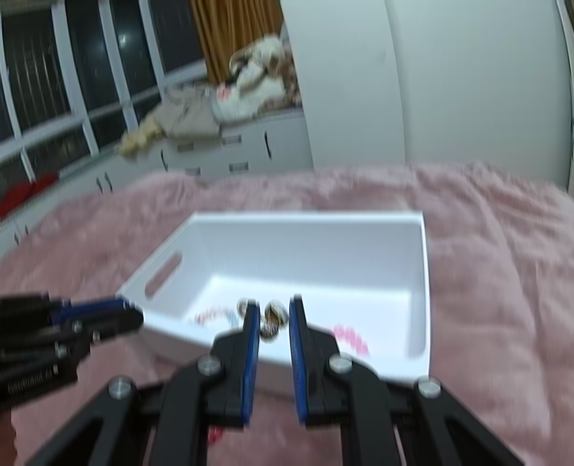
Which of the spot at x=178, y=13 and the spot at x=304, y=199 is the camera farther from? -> the spot at x=178, y=13
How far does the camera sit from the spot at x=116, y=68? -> approximately 2.17 m
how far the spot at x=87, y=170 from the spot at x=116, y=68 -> approximately 1.42 m
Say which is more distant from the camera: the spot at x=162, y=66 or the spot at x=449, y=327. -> the spot at x=162, y=66
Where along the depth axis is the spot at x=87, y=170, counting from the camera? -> approximately 1.57 m
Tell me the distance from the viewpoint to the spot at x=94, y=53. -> approximately 1.96 m
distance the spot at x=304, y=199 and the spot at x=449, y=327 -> approximately 0.36 m
